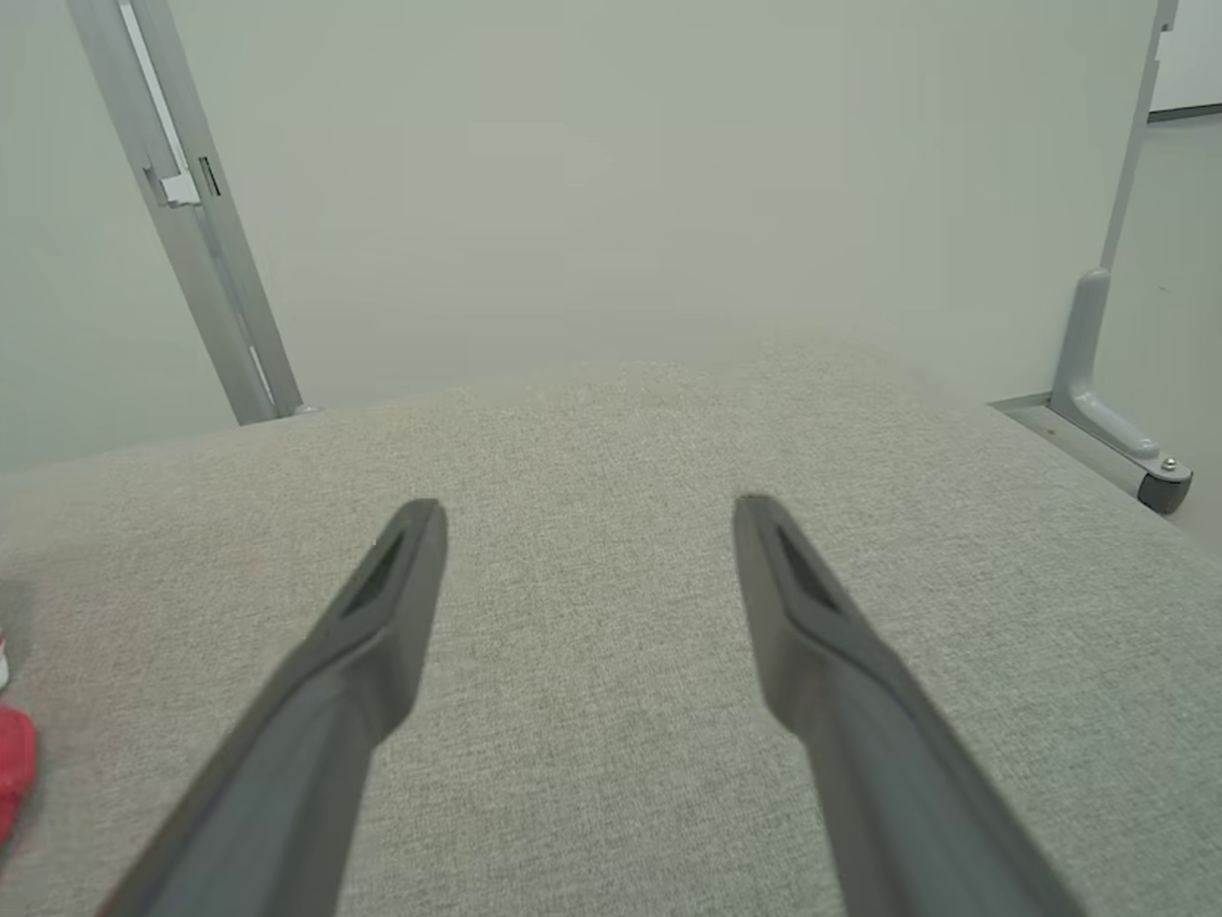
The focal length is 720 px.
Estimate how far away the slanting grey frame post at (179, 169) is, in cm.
66.0
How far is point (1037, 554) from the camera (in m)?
0.28
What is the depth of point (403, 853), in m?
0.21
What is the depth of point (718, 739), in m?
0.23
